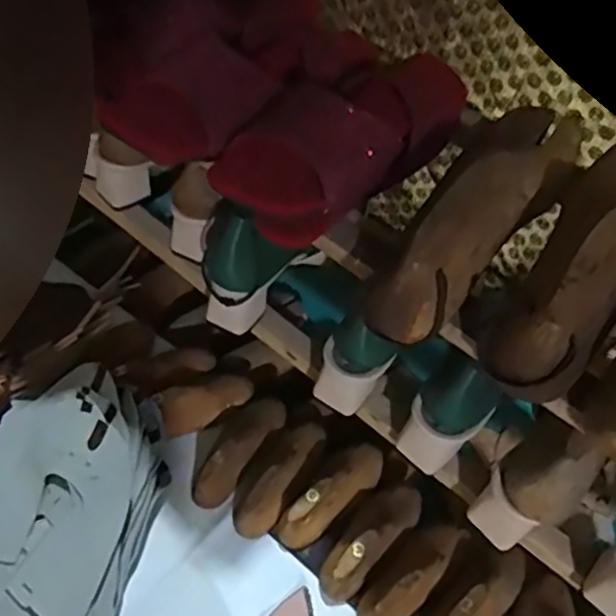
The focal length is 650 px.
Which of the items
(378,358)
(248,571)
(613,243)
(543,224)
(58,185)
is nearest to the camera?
(613,243)

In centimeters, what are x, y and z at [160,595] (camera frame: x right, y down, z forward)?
(-13.7, 26.8, 60.6)

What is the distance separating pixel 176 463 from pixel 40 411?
14.5cm

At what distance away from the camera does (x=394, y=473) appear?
71.5cm

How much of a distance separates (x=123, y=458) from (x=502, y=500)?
0.324 m

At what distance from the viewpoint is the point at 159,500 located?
2.139ft

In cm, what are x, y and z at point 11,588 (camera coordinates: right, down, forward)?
(-26.4, 25.0, 58.0)

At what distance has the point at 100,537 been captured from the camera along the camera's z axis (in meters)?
0.563

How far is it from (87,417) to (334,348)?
0.231 meters

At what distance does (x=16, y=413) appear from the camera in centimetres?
67.0

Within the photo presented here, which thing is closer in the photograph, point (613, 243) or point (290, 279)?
point (613, 243)

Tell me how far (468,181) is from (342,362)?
22.2 cm

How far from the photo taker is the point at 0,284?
90.4 centimetres

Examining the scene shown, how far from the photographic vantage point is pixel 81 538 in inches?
22.41

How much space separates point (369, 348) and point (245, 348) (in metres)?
0.274

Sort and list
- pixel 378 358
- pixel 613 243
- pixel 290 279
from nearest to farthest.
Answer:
pixel 613 243, pixel 378 358, pixel 290 279

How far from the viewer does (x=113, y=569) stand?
57.7 centimetres

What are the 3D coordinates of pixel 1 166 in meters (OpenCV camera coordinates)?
(-0.360, -0.167, 0.764)

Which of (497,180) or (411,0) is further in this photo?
(411,0)

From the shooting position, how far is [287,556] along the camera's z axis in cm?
63.2

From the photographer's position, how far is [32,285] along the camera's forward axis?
94.5cm

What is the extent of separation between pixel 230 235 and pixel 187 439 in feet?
0.807

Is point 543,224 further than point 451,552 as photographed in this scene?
No
